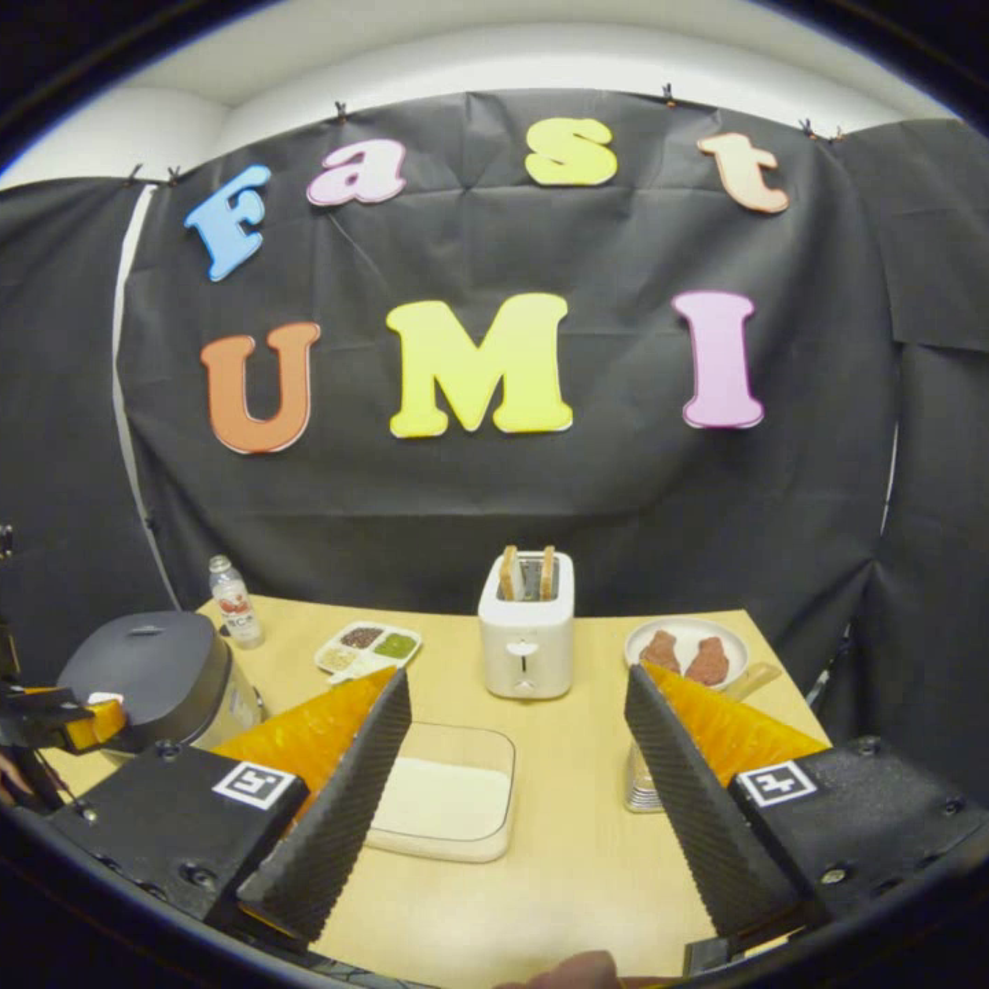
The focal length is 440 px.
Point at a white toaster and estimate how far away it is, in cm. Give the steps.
Position in the image: (526, 625)
Endpoints: (479, 621), (571, 624)
Size in pixels = √((571 - 479)² + (624 - 621)²) = 92 px
Real size ≈ 11.8 cm
Depth = focal length · real size / size in pixels = 440 · 11.8 / 92 = 56.4 cm
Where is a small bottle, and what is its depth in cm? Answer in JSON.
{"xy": [234, 602], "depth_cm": 64.2}
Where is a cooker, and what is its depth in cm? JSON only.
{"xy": [157, 676], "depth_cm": 32.3}
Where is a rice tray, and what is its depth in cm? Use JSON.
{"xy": [447, 797], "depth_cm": 37.9}
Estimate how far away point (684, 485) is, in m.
0.845
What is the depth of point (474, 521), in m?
0.893
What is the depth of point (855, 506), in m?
0.792
